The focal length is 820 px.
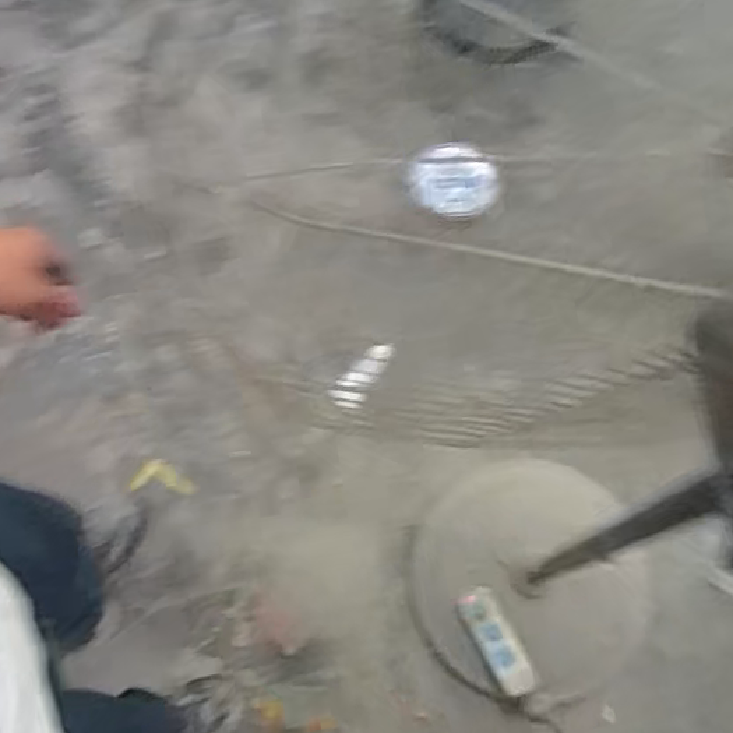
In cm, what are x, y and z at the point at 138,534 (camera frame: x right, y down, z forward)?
(-40.5, 29.9, 144.9)

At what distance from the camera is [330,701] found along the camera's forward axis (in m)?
1.374

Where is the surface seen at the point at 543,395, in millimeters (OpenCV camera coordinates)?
(327, 54, 1504)

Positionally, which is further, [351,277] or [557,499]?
[351,277]

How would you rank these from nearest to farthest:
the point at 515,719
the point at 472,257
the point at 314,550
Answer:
the point at 515,719
the point at 314,550
the point at 472,257

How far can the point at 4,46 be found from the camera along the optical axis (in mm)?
1742

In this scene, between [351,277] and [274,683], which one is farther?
[351,277]

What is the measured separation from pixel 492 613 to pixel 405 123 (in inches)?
40.25

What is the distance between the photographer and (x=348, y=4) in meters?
1.853

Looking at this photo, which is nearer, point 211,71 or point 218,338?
point 218,338

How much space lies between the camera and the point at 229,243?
1656mm

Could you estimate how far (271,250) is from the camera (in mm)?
1659

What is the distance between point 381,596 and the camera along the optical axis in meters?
1.429

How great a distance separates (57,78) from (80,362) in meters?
0.645

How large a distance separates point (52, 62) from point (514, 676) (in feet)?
5.019

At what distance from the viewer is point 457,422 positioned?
59.63 inches

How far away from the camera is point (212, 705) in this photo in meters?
1.352

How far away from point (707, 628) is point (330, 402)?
0.782 meters

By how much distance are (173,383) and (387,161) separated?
0.641m

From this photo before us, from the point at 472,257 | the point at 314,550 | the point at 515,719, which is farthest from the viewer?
the point at 472,257

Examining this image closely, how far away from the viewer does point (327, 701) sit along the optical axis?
1374 mm

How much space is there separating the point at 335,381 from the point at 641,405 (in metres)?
0.559

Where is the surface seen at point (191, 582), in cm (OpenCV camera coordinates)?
(-30.9, 38.3, 143.9)
